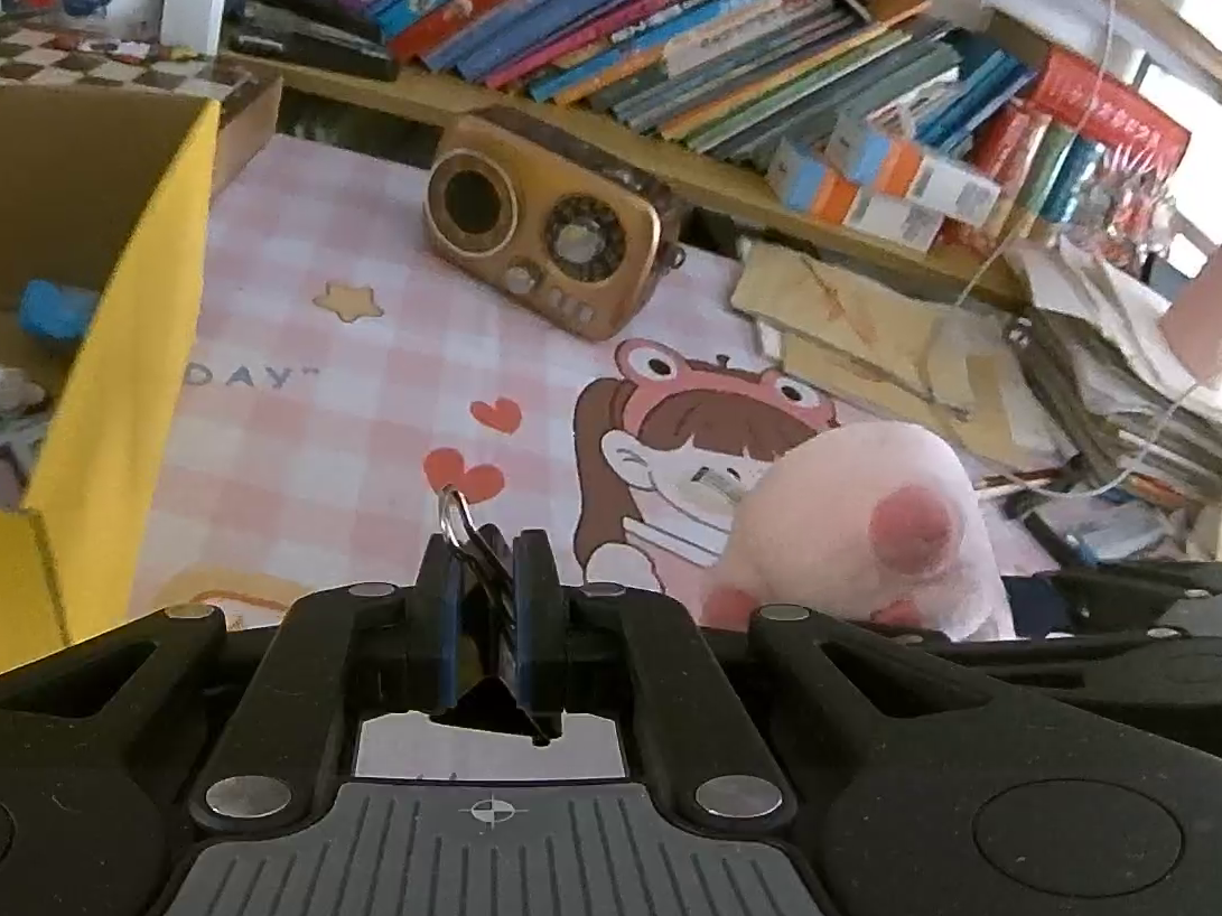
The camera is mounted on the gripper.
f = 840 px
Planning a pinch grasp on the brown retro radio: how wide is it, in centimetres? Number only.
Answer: 8.9
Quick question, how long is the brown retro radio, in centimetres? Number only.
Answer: 13.4
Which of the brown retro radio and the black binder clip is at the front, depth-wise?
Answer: black binder clip
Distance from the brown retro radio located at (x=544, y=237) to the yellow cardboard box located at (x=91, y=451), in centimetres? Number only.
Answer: 29.3
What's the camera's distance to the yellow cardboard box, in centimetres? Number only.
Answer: 17.9
